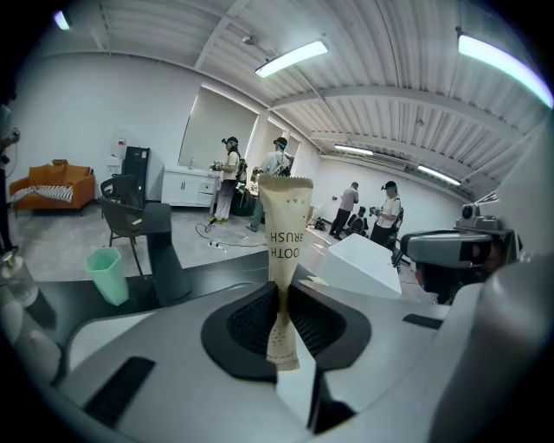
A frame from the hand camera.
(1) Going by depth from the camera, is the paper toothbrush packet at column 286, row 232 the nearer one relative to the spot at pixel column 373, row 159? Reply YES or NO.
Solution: YES
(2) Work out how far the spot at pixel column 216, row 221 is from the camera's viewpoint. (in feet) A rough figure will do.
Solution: 7
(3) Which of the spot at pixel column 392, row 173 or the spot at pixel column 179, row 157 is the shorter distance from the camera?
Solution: spot at pixel column 179, row 157
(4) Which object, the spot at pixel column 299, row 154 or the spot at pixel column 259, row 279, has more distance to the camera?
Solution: spot at pixel column 299, row 154
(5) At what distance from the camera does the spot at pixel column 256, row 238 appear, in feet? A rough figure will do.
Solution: 7
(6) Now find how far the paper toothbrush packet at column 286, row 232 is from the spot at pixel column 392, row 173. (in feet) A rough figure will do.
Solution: 16
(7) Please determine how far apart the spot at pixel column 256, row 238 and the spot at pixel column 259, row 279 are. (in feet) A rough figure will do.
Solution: 6
